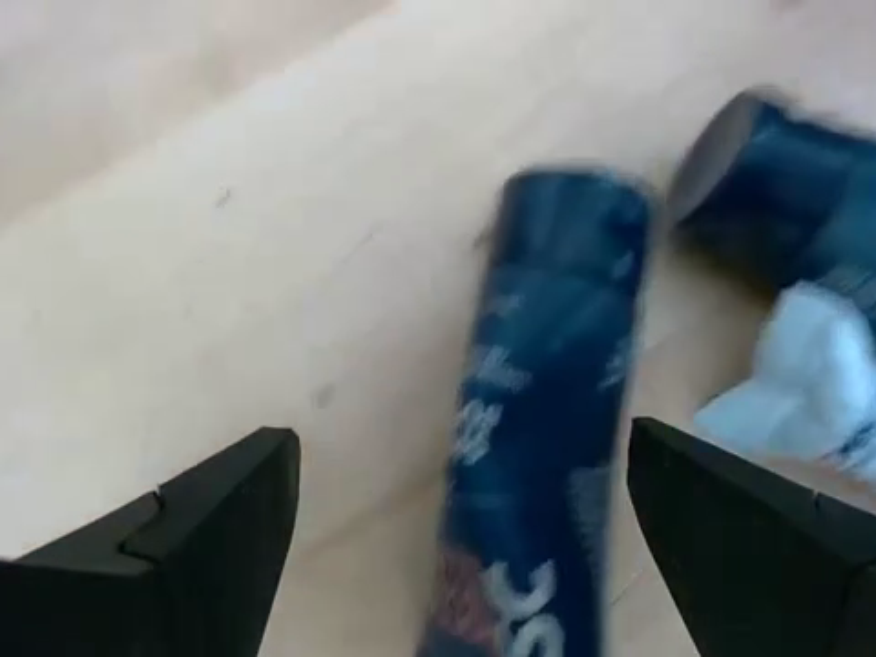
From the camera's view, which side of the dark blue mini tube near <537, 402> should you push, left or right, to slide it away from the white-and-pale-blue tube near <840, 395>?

right

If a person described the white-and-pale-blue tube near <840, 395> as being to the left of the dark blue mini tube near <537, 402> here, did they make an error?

yes

